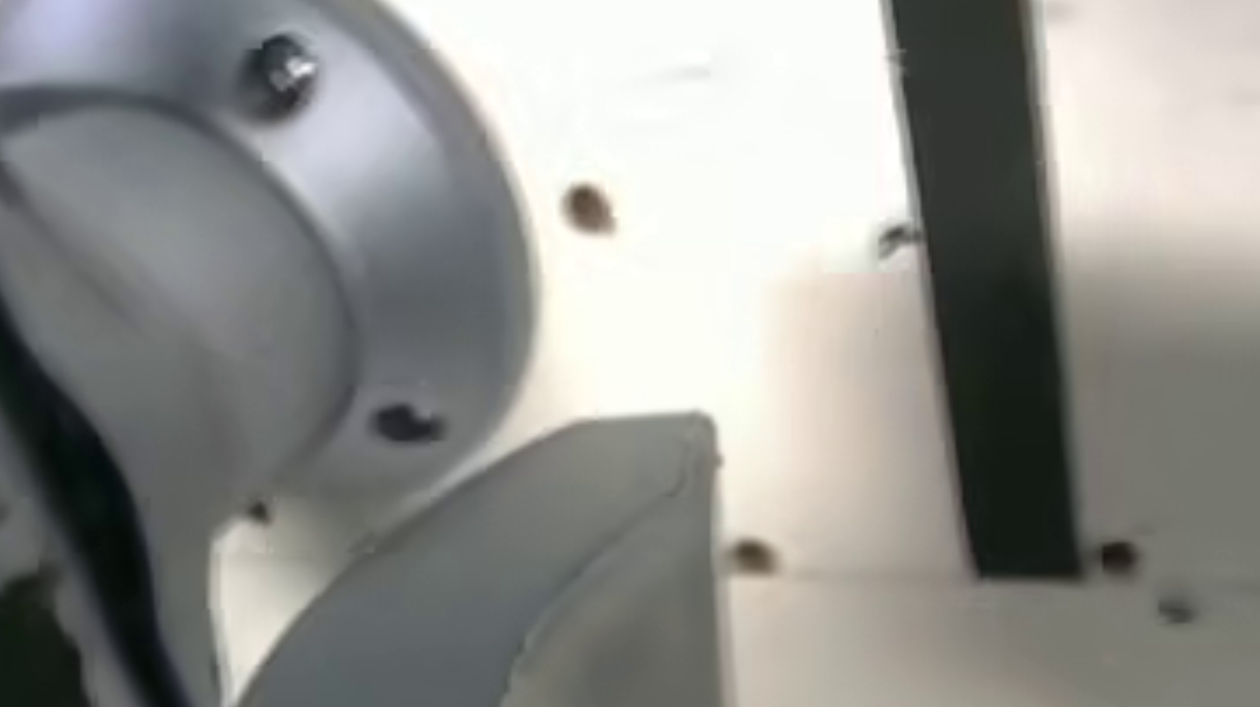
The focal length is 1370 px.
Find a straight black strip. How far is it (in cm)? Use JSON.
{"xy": [964, 138], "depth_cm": 19.3}
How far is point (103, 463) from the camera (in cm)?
17.0
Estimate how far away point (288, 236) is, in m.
0.206
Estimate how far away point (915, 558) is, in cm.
24.0
